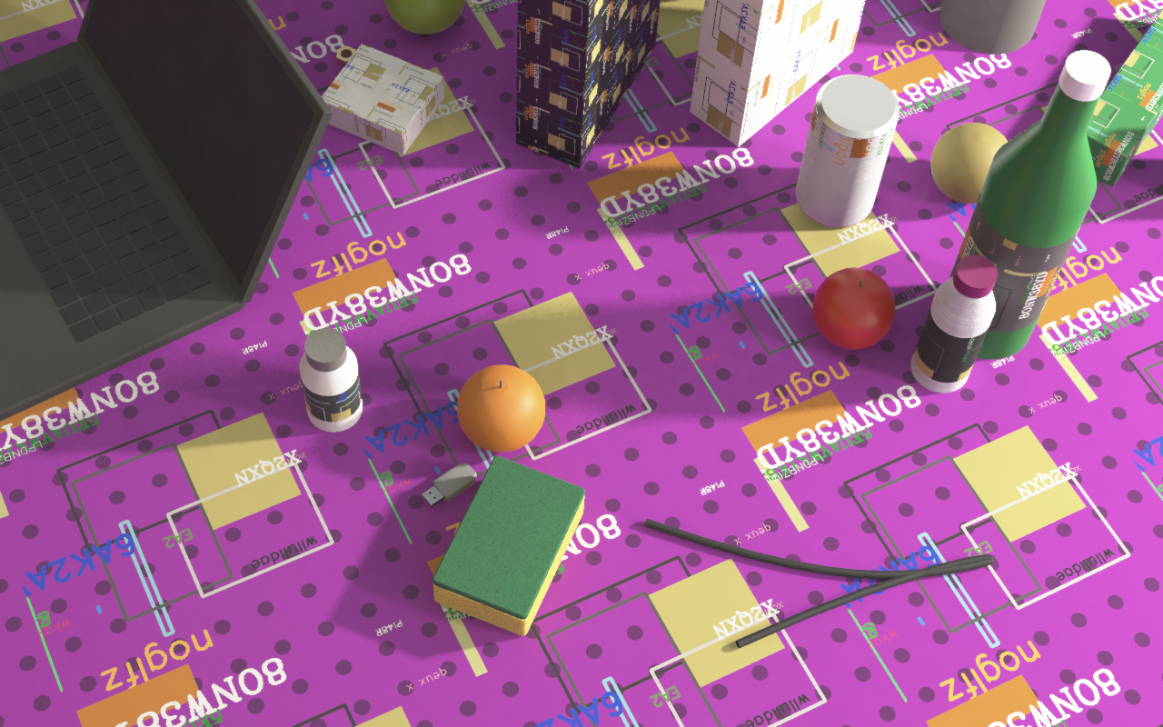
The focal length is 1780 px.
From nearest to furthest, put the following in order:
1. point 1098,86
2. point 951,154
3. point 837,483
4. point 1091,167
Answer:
point 1098,86 < point 1091,167 < point 837,483 < point 951,154

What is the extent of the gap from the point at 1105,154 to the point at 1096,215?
5.2 cm

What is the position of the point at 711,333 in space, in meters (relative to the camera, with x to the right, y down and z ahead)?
(0.104, -0.024, 1.422)

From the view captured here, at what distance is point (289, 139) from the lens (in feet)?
4.35

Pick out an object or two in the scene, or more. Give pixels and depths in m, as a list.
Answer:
- nut (344, 53): 1.563 m
- ball (965, 160): 1.452 m

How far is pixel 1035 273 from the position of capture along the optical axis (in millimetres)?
1321

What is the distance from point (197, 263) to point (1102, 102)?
767 millimetres

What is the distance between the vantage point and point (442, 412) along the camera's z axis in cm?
137.4

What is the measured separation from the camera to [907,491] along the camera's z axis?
4.436ft

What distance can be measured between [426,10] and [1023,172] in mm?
553

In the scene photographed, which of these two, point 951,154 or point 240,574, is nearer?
point 240,574

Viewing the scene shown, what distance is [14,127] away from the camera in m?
1.49

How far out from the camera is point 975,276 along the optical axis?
4.263ft

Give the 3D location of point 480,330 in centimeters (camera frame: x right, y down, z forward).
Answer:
(-8.0, -2.6, 141.6)

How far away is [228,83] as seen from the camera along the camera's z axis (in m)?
1.38

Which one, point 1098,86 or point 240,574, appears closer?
point 1098,86

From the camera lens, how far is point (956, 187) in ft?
4.80

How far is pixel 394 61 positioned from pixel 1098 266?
61.5 centimetres
